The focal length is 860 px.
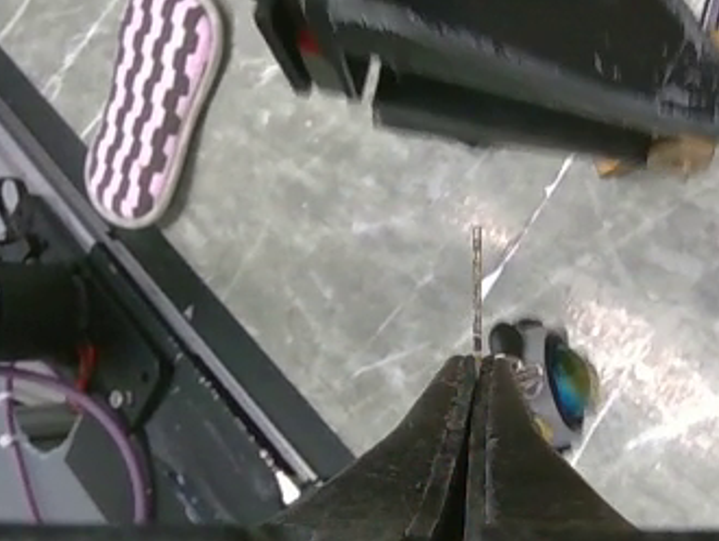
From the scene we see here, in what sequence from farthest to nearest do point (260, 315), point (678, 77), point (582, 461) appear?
point (260, 315) > point (582, 461) > point (678, 77)

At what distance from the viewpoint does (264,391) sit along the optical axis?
19.53 inches

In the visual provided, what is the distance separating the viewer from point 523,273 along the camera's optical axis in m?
0.385

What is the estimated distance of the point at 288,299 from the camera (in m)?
0.485

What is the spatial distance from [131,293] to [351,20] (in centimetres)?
44.9

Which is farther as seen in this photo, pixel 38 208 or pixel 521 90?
pixel 38 208

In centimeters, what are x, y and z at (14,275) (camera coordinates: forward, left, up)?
(55.7, 20.5, -0.3)

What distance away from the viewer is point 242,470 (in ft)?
1.635

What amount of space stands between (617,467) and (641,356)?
48mm

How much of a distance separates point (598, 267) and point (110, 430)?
1.080ft

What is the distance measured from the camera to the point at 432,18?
16.1cm

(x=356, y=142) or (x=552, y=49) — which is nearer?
(x=552, y=49)

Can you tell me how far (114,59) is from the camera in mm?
607

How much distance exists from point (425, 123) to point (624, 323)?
0.607 ft

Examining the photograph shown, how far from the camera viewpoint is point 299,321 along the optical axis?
0.477 m

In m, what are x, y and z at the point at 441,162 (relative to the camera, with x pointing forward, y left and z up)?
(0.420, -0.040, 0.053)

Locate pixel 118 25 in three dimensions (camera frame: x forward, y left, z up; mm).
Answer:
(605, 158, 164)

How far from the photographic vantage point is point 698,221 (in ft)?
1.090

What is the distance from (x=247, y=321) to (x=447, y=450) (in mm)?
412

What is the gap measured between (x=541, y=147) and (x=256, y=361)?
330 mm

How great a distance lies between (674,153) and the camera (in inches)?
6.91

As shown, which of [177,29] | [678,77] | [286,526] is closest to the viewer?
[286,526]
